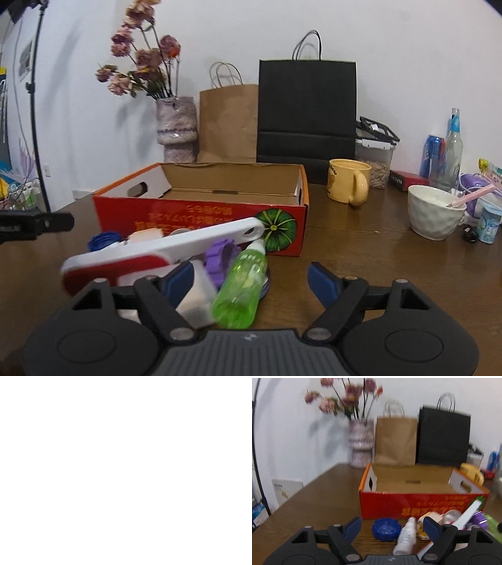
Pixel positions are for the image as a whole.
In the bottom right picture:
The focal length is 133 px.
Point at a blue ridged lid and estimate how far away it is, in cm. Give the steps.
Pixel: (387, 529)
Edge pixels: (371, 530), (401, 529)
Span in pixels = sqrt((401 - 371)^2 + (530 - 529)^2) = 30 px
Real span: about 5.5 cm
Distance from the camera = focal length * real span / span in pixels = 133 * 5.5 / 30 = 24.4 cm
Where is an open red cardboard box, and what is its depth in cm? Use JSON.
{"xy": [421, 506], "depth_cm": 28.1}
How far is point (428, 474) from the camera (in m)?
0.493
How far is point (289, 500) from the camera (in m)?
0.323
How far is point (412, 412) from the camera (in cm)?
62.3
